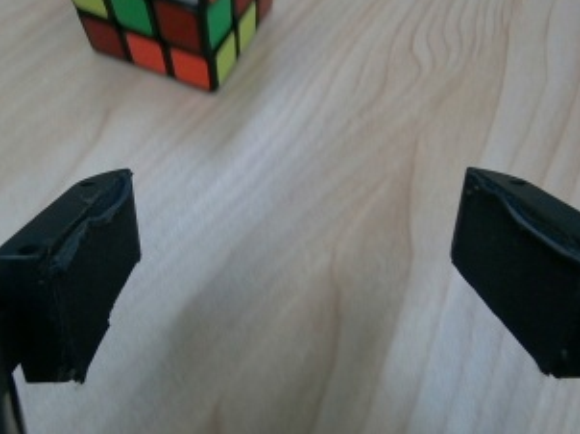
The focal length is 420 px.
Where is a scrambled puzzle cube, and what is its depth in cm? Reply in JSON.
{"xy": [173, 22], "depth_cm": 13.5}
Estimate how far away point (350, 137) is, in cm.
15.1
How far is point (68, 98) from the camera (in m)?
0.155
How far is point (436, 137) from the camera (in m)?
0.152
